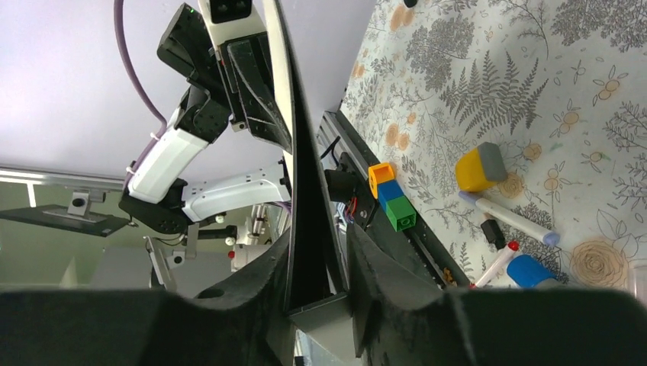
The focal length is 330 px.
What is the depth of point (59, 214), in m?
0.781
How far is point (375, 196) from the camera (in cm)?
57.4
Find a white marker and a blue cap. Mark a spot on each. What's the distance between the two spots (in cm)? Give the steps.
White marker: pixel (517, 221), depth ≈ 31.9 cm
Blue cap: pixel (529, 274), depth ≈ 28.5 cm
Difference in the image plane ≈ 4.3 cm
Depth difference = 31.9 − 28.5 = 3.4 cm
Straight-line distance = √(difference in the image plane² + depth difference²) = √(4.3² + 3.4²) = 5.5 cm
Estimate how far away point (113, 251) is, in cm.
245.4
